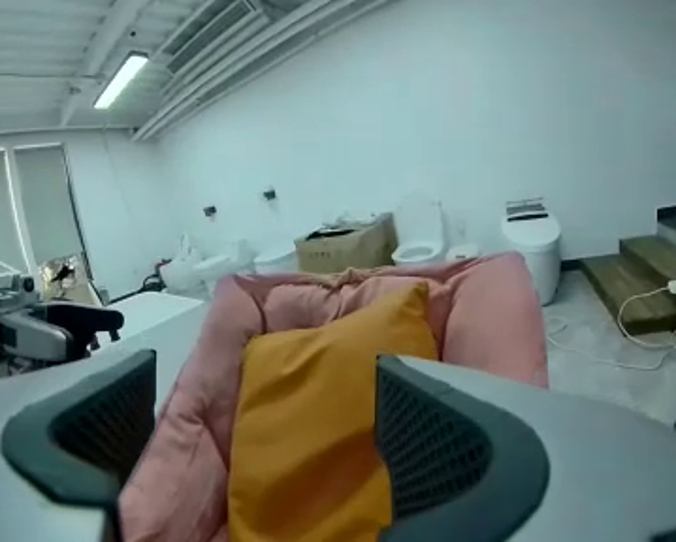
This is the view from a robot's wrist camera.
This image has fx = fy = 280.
pillow position in the image: [307, 484]
depth at the point at [189, 31]: 6.1 ft
measured depth of the cardboard box: 6.7 ft
